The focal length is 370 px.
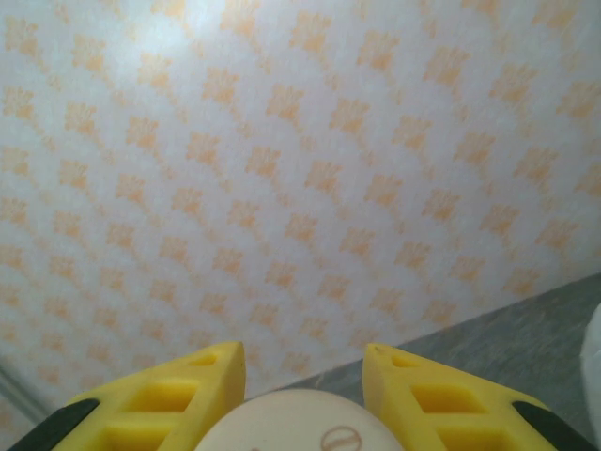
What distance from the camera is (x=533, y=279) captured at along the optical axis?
60.3 centimetres

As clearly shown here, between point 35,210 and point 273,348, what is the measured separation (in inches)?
19.03

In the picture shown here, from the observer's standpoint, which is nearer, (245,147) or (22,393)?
(245,147)

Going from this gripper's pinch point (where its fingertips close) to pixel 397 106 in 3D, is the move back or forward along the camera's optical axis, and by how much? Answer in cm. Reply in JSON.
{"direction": "forward", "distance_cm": 42.1}

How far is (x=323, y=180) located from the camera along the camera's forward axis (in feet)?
1.851

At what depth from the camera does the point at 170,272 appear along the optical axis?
2.132ft

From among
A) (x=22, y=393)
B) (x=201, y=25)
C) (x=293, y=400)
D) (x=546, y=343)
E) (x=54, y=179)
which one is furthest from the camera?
(x=22, y=393)

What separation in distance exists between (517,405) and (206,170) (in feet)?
1.820

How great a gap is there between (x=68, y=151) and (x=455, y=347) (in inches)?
27.58

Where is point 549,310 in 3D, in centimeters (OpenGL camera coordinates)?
(38.8, -13.9, -57.4)

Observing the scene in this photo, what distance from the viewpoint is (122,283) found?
0.666m

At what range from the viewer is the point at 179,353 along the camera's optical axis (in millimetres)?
721

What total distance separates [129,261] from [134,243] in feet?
0.129

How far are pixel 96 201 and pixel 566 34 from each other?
2.376 feet

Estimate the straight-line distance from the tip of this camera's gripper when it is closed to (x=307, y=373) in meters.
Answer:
0.673

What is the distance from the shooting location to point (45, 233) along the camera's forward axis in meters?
0.637

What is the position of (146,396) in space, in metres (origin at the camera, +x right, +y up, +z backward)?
(-0.030, -0.033, -0.069)

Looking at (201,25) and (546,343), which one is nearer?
(201,25)

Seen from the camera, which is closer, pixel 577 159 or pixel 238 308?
pixel 577 159

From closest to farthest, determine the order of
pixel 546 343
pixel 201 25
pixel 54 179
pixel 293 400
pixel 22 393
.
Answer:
1. pixel 293 400
2. pixel 201 25
3. pixel 546 343
4. pixel 54 179
5. pixel 22 393

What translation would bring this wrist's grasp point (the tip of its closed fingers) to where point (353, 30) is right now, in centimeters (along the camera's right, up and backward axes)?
(6.4, 28.7, -38.5)

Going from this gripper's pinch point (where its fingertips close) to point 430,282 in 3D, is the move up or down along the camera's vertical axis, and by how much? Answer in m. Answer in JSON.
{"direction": "down", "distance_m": 0.066}

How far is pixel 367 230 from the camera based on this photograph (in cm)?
59.1

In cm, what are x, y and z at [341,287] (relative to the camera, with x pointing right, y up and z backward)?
(6.4, -11.3, -63.5)

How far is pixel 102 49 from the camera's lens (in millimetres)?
512

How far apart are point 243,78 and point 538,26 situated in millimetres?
389

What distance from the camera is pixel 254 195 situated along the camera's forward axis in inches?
22.90
